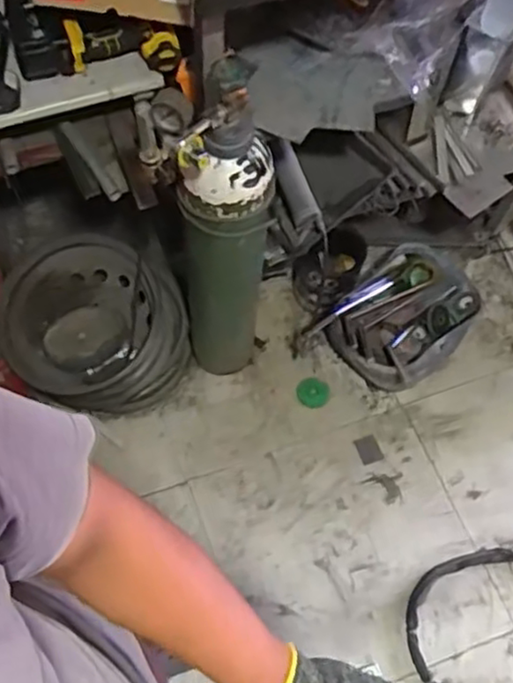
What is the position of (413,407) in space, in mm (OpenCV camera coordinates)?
(415, 179, 1777)

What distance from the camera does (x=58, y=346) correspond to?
1.511 meters

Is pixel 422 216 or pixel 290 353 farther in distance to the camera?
pixel 422 216

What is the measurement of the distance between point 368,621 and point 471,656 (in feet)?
0.793

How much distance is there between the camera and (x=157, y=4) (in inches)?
46.57

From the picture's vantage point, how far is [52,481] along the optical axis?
0.400 meters

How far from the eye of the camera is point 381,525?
162.3 centimetres

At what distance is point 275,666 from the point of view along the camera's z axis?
0.558m

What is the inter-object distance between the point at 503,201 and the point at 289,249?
2.944ft

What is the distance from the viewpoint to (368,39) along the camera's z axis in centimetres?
132.6

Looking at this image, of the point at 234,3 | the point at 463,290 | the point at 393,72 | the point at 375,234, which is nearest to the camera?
the point at 234,3

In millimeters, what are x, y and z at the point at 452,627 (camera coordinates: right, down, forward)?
(459, 672, 1531)

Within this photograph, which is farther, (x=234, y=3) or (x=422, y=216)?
(x=422, y=216)

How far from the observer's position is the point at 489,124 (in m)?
1.782

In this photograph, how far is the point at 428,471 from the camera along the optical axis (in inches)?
67.53

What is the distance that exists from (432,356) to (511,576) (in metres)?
0.566

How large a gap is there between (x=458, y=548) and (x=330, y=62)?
114.0cm

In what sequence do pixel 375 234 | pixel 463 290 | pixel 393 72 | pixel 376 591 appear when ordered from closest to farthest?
pixel 393 72 → pixel 376 591 → pixel 463 290 → pixel 375 234

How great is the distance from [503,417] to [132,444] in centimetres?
98.2

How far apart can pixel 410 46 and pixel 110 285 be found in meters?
0.842

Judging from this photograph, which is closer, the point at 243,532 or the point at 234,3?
the point at 234,3

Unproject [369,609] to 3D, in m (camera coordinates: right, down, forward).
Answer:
(0.266, 0.631, 1.533)

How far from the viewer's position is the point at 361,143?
160.9 cm
